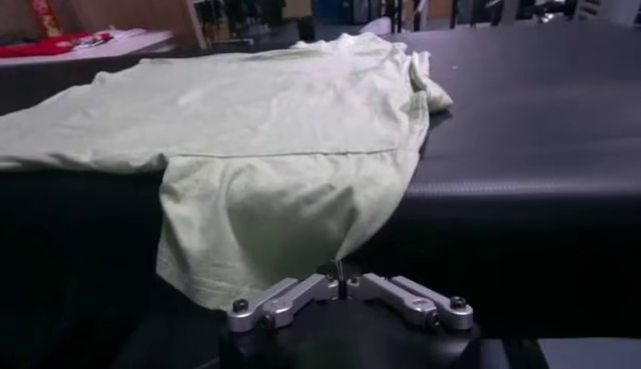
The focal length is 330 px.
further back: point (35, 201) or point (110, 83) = point (110, 83)
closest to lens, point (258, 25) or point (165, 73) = point (165, 73)
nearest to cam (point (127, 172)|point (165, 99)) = point (127, 172)
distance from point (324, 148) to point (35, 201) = 241 mm
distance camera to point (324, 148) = 253 mm
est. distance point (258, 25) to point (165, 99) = 6345 mm
